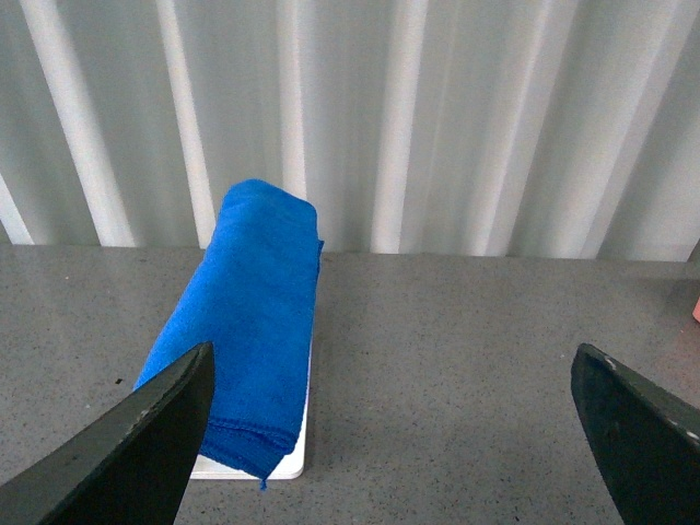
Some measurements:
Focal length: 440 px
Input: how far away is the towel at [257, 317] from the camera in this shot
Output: roughly 332 mm
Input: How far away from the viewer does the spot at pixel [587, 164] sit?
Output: roughly 635 mm
